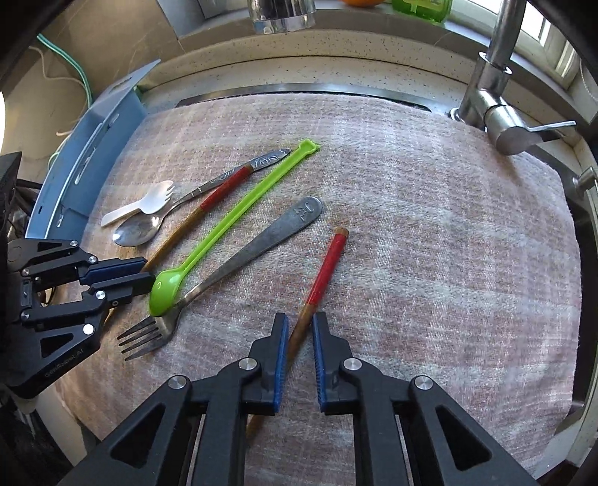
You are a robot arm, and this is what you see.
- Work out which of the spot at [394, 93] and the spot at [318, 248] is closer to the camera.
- the spot at [318, 248]
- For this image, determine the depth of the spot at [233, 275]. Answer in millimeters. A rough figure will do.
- 141 mm
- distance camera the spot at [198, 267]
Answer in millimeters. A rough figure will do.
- 147 mm
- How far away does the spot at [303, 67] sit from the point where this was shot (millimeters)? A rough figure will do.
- 244 mm
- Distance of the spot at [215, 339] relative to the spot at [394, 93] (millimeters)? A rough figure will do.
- 309 mm
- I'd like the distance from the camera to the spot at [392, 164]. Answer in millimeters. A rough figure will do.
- 143 mm
